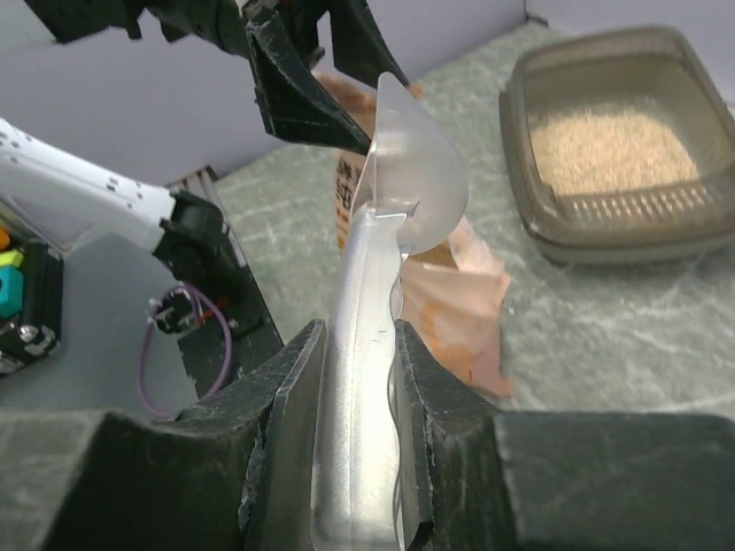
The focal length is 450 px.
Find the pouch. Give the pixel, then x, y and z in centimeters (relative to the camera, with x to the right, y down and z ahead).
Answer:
(459, 310), at (6.5, 2.9, 34.9)

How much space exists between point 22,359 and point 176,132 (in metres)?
0.418

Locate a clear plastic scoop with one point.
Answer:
(408, 172)

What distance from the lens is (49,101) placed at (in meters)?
0.657

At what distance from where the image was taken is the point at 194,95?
74.4cm

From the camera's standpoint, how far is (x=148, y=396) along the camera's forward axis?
56.6 centimetres

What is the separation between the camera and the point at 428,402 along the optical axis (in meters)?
0.079

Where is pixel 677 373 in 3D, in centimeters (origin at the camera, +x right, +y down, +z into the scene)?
(30.2, 10.1, 44.7)

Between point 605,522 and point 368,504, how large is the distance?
0.288 ft

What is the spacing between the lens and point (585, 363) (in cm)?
47.4

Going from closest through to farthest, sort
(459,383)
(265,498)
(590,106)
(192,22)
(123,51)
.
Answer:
(265,498) < (459,383) < (192,22) < (123,51) < (590,106)

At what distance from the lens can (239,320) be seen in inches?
23.57

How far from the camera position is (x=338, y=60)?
1.209 feet

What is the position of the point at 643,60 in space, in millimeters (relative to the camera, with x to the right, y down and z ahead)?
(392, -312, 653)

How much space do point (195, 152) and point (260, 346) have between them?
0.426 m

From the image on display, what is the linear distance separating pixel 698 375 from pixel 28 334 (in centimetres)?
80.4

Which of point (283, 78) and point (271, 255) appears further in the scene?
point (271, 255)

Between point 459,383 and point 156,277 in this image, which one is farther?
point 156,277

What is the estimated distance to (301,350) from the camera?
0.361 feet
